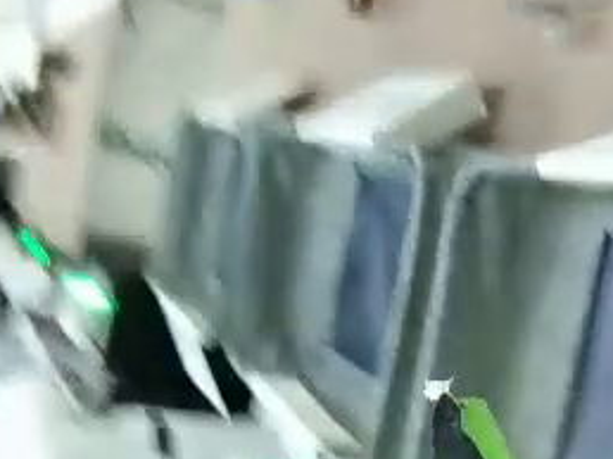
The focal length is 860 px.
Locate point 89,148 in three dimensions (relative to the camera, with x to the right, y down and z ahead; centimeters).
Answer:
(-55.5, -20.9, 216.4)

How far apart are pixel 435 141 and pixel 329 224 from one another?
206 millimetres

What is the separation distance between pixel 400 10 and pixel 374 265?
23.3 centimetres

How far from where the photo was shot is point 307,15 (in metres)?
0.952

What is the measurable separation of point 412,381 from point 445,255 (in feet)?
0.307

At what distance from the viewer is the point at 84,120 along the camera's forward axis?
2164 mm

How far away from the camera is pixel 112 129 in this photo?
243.2 centimetres

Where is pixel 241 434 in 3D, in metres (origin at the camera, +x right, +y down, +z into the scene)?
(-0.076, 0.250, 1.038)

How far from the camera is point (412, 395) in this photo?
53.3 centimetres

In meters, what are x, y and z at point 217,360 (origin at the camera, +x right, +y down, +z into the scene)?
(-0.092, 0.138, 0.903)

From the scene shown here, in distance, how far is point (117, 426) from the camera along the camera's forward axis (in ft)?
3.269

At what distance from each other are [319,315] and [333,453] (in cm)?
21.5

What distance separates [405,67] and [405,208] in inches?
5.21

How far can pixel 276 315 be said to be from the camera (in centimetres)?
79.8

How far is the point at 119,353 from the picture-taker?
78.86 inches

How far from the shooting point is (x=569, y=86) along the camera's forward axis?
0.558 m

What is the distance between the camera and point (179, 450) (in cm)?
101.9

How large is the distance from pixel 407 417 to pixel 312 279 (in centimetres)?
27.7
